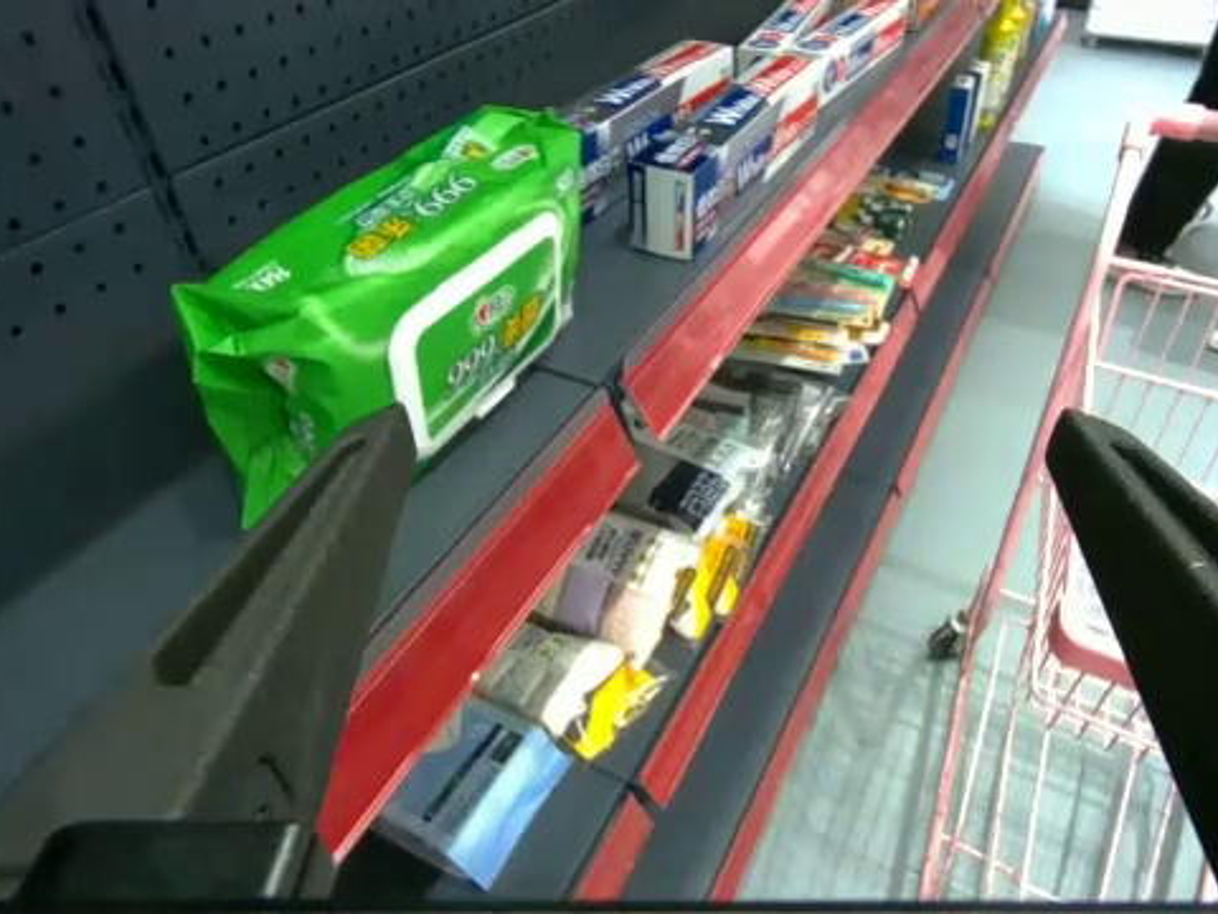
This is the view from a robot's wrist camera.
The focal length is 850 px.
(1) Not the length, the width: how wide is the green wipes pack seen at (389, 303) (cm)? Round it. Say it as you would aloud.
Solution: eleven centimetres
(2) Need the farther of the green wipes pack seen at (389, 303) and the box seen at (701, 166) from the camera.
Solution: the box
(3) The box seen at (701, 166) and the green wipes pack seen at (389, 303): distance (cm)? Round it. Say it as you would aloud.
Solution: twenty-four centimetres
